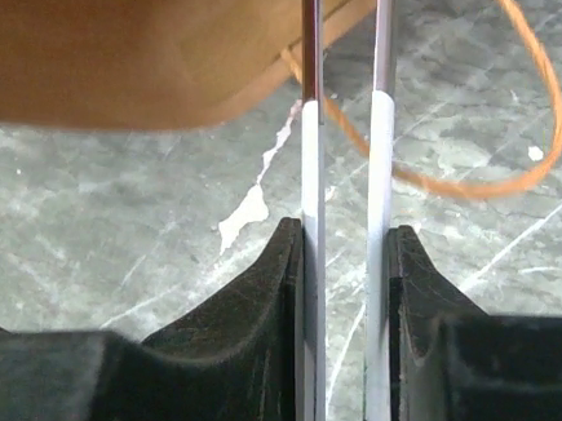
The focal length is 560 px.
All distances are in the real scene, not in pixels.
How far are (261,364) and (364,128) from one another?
0.22 m

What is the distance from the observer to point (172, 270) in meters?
0.31

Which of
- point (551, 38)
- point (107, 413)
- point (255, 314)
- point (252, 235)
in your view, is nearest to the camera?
point (107, 413)

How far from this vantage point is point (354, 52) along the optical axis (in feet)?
0.91

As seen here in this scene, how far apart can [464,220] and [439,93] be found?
64 millimetres

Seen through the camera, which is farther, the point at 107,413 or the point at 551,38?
the point at 551,38

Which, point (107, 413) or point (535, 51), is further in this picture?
point (535, 51)

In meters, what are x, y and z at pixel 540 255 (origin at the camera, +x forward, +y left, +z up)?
(0.258, -0.126, -0.022)

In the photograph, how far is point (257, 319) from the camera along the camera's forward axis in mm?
86

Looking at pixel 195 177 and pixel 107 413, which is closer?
pixel 107 413

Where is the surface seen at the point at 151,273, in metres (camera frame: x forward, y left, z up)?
(0.318, 0.067, -0.033)

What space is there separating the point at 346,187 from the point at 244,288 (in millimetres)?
188

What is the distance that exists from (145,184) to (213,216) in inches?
1.66

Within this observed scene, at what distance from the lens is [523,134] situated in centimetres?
25.7

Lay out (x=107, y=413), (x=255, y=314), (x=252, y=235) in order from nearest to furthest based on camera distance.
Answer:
1. (x=107, y=413)
2. (x=255, y=314)
3. (x=252, y=235)

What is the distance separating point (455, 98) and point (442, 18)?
0.134 ft

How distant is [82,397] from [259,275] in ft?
0.24

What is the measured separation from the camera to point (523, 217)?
0.26m

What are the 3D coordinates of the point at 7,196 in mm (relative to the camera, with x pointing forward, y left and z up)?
(341, 150, 9)

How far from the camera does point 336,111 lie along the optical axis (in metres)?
0.28

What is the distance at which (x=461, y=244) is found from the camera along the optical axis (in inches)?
10.58

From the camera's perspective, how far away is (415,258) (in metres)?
0.11

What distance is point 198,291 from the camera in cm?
31.1
